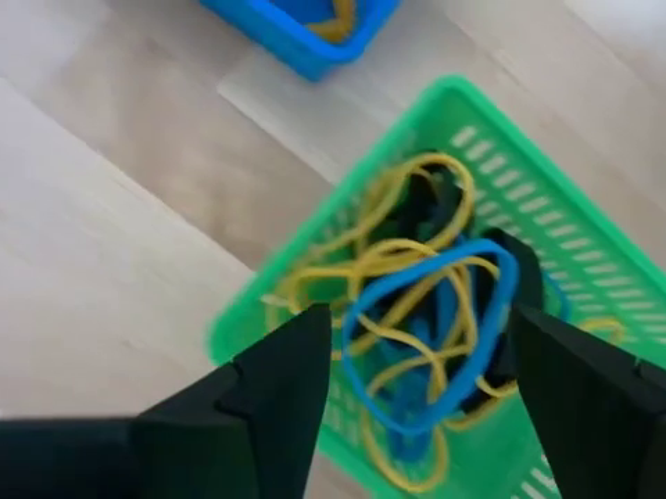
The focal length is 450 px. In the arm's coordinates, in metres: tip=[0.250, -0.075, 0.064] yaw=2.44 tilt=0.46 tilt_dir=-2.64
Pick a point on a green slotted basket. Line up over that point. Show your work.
Green slotted basket: at (594, 305)
Spot straight below the gripper: (397, 312)
Gap right in the image: about 0.089 m
Gap up in the image: about 0.000 m
Image right, in the arm's axes = (cos(yaw), sin(yaw)) = (cos(2.44), sin(2.44)) = (-0.764, 0.645)
Image up, in the arm's axes = (-sin(yaw), cos(yaw)) = (-0.645, -0.764)
Move = gap right * image right + gap up * image up = 0.089 * (-0.764, 0.645) + 0.000 * (-0.645, -0.764) = (-0.068, 0.057) m
New position = tip + move = (0.250, -0.075) + (-0.068, 0.057) = (0.182, -0.018) m
Distance to move = sqrt((-0.068)^2 + 0.057^2) = 0.089 m
Lined up to begin with (within 0.02 m)? 0.089 >= 0.02, so no
